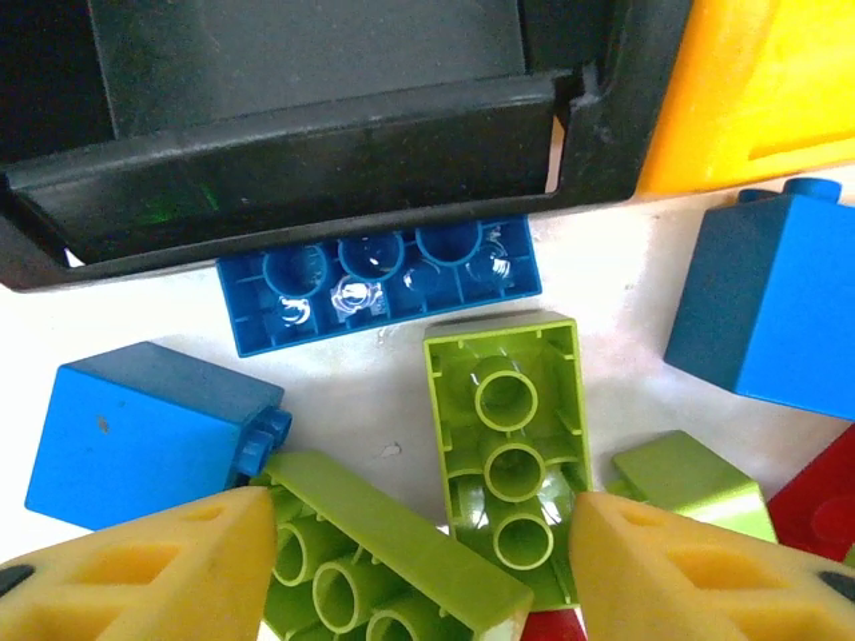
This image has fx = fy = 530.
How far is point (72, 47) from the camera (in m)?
0.11
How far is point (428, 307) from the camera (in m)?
0.11
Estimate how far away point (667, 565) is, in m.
0.07
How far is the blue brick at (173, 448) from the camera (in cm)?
10.9
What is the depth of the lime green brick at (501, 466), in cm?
11.2
